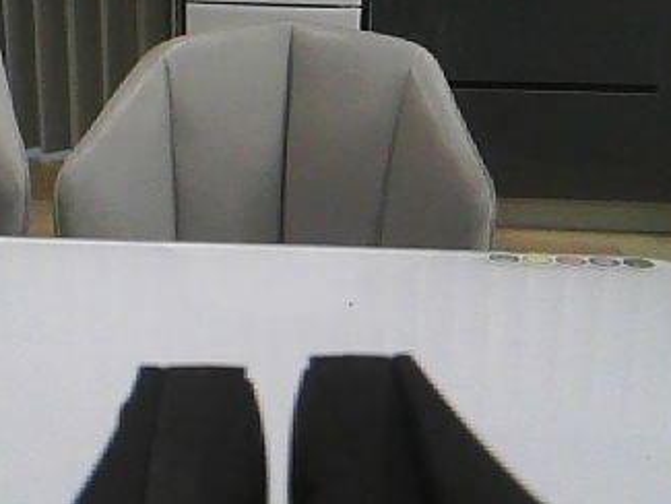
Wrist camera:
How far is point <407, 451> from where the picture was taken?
10.3 cm
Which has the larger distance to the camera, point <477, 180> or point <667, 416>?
point <477, 180>
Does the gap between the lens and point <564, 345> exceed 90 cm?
no
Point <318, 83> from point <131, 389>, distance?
62.3 cm
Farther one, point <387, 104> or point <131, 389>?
point <387, 104>
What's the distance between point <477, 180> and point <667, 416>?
43.7 cm
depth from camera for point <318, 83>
115.2 cm
